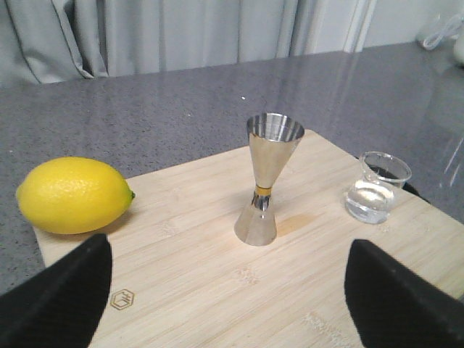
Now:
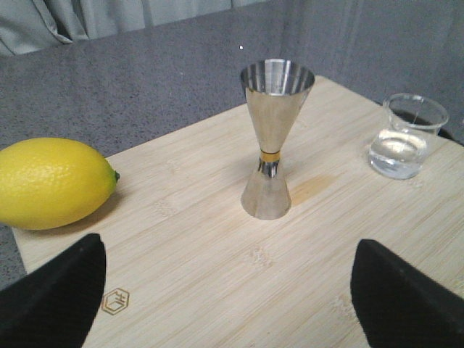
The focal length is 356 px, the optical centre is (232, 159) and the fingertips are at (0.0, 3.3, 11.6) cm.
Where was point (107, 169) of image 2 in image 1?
[126, 188]
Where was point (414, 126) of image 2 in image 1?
[383, 179]
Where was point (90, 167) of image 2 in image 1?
[114, 184]
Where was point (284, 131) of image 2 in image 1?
[277, 172]
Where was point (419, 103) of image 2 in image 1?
[389, 160]
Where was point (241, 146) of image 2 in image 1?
[238, 182]
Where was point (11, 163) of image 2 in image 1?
[52, 175]
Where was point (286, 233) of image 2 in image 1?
[270, 258]
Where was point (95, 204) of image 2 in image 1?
[113, 216]
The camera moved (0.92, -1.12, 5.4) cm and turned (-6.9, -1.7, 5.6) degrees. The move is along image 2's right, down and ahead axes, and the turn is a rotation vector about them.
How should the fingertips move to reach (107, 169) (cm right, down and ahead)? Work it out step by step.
Same point in image 1: (126, 188)
Lens distortion: small
Corrected for the turn = (126, 188) rotated by (6.9, 1.7, -5.6) degrees = (139, 155)
Shift in x = 139 − 107 = 32 px
Pixels from centre = 139 − 232 = -93 px
Depth = (focal length × move right − pixels from centre × move ahead) / shift = (356 × 0.92 − (-93) × 5.4) / 32 = (327.52 − (-502.2)) / 32 = 829.72 / 32 = 25.9 cm
Right of the camera = (x − centre x) × depth / focal length = (107 − 232) × 25.9 / 356 = -9.1 cm
Down from the camera = (y − centre y) × depth / focal length = (169 − 159) × 25.9 / 356 = 0.7 cm
From the fingertips = (right, down, depth) − fingertips = (-9.1, 0.7, 25.9) − (0.0, 3.3, 11.6) = (-9.1, -2.6, 14.3) cm
Would closing now pinch that exact spot? no
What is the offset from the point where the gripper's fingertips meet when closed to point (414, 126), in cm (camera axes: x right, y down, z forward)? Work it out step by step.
Same point in image 1: (383, 179)
Lens distortion: small
Corrected for the turn = (383, 179) rotated by (6.9, 1.7, -5.6) degrees = (395, 121)
Shift in x = 395 − 414 = -19 px
Pixels from centre = 395 − 232 = 163 px
Depth = (focal length × move right − pixels from centre × move ahead) / shift = (356 × 0.92 − 163 × 5.4) / (-19) = (327.52 − 880.2) / (-19) = -552.68 / (-19) = 29.1 cm
Right of the camera ≈ 14.7 cm
Down from the camera ≈ -2.6 cm
From the fingertips = (right, down, depth) − fingertips = (14.7, -2.6, 29.1) − (0.0, 3.3, 11.6) = (14.7, -5.9, 17.5) cm
Would closing now pinch that exact spot? no
